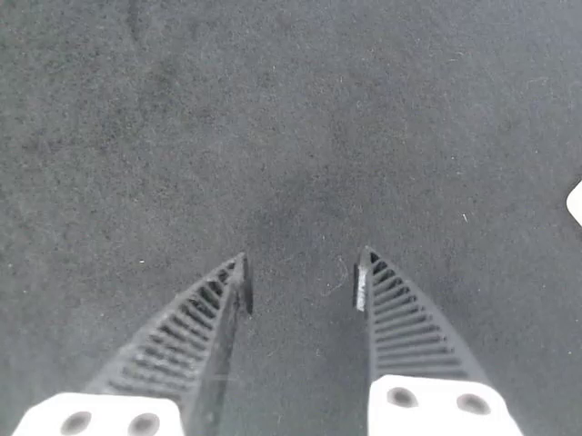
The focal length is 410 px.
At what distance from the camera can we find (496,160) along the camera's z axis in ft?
0.655

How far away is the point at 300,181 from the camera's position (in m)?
0.184

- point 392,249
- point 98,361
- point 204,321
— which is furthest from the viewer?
point 392,249

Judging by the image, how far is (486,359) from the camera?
0.601 ft

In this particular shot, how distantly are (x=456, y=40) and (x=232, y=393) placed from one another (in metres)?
0.196

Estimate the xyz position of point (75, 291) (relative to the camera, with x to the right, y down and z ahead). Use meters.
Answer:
(-0.083, 0.031, 0.164)

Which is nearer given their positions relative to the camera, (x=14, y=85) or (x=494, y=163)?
(x=14, y=85)

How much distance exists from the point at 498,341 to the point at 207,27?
19.4 cm

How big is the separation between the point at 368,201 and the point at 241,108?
0.071 meters

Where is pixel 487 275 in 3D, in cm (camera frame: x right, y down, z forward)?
(9.3, 2.9, 18.9)

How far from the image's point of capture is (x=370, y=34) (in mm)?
201

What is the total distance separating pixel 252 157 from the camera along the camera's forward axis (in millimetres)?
183

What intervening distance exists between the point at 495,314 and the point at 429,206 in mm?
57

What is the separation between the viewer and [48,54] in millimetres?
177

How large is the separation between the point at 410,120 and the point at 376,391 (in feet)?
0.487

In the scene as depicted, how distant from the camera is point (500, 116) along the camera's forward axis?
0.669ft

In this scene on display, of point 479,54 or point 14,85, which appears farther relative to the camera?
point 479,54

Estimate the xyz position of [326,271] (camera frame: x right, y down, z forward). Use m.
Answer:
(0.018, 0.025, 0.179)

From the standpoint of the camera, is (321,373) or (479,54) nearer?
(321,373)

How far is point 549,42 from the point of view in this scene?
0.215 meters

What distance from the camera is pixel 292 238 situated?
0.589ft

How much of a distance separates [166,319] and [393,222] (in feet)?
0.393

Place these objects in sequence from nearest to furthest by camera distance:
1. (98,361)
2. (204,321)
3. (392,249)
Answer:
1. (204,321)
2. (98,361)
3. (392,249)
